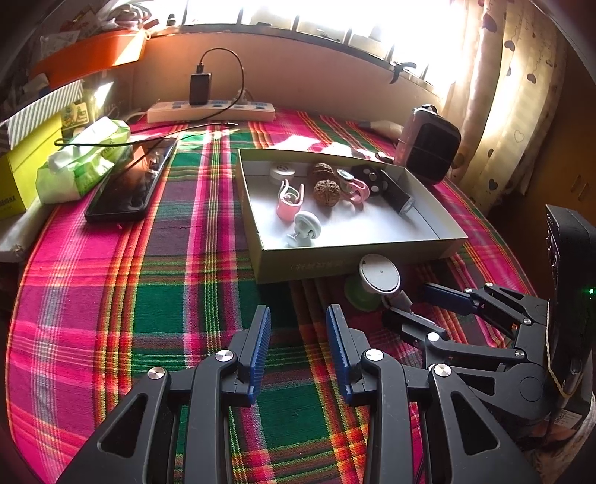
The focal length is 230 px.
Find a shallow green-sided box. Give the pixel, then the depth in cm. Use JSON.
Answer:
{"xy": [335, 261], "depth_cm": 16.0}

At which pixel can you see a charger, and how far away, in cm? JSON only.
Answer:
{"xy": [200, 89], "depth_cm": 32.4}

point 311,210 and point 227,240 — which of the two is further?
point 311,210

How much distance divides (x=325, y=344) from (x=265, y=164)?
194 mm

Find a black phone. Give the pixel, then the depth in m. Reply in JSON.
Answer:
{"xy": [127, 186], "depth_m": 0.183}

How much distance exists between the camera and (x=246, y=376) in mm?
71

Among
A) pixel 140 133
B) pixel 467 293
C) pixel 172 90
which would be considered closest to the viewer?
pixel 467 293

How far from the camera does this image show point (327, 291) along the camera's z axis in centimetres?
17.2

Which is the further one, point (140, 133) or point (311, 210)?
point (140, 133)

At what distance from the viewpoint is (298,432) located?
10.2 cm

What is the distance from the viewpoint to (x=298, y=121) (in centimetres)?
43.7

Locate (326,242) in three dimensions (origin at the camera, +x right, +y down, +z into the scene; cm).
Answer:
(2.6, -1.0, 20.4)

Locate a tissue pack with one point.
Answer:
[86, 160]

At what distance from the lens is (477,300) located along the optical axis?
0.141 m

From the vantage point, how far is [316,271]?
6.42 inches

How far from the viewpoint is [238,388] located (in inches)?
2.60

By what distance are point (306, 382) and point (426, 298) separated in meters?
0.128

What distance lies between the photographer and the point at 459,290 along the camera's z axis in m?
0.211

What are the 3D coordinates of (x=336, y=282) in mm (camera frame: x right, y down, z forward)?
(31, 23, 178)

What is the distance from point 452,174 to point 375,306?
1.772 feet

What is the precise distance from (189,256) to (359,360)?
0.465 ft
